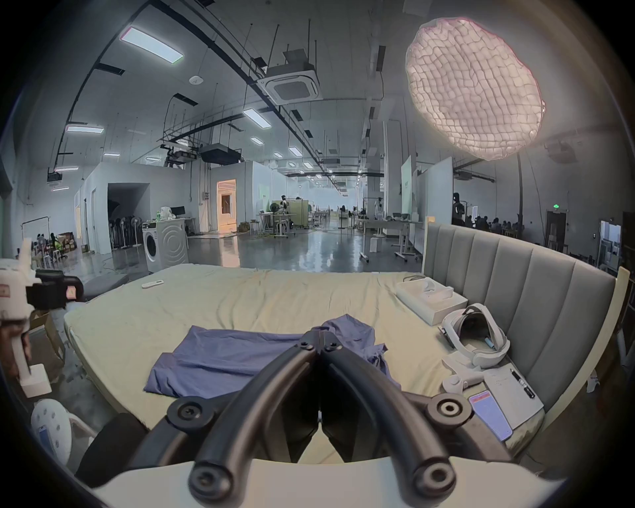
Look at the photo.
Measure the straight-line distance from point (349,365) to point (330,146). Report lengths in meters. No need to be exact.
Approximately 7.89m.

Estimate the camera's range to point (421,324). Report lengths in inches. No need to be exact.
It's 24in away.

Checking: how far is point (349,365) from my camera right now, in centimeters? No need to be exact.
It's about 7cm away.

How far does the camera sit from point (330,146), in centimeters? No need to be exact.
The camera is 665cm from point (330,146).

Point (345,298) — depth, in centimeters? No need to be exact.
85cm, roughly.

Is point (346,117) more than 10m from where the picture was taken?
no

